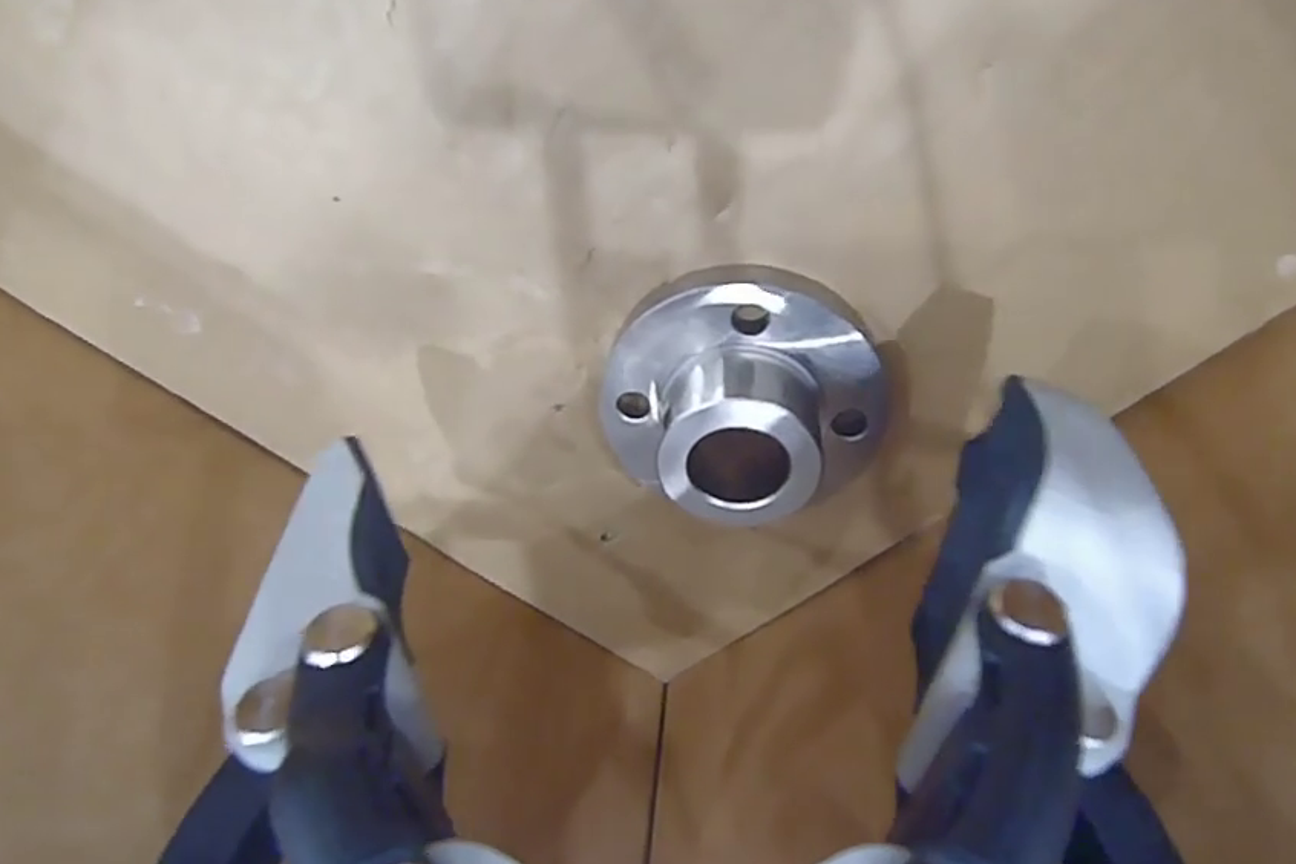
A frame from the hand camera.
the small metal flange hub grasp width (cm) = 5.6
the small metal flange hub distance from viewpoint (cm) = 12.3
